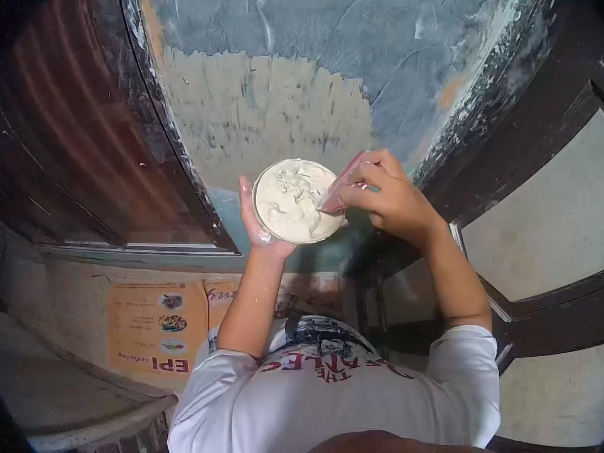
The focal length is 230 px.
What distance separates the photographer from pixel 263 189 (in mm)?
361

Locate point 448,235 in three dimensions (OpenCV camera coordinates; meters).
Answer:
(0.199, 0.012, 0.272)

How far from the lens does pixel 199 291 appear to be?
1.398 meters

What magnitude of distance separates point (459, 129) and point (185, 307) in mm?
1686

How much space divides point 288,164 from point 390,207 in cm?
20.1

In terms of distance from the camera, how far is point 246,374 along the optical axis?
28.8 centimetres

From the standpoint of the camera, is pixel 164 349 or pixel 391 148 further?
pixel 164 349

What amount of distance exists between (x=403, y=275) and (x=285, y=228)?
65.5 centimetres

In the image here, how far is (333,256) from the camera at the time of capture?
140.8cm

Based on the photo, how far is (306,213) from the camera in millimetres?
358

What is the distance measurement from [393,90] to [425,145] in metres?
0.186

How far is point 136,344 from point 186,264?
0.825m

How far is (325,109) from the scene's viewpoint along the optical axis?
0.396 meters

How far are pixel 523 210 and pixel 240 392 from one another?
0.605 m

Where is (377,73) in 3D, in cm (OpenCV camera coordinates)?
(12.3, -26.0, 31.5)

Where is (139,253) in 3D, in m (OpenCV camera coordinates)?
(-0.961, 0.152, 1.116)

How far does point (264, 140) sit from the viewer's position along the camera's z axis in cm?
47.0

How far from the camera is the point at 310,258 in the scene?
1430 mm

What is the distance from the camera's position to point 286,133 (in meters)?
0.452
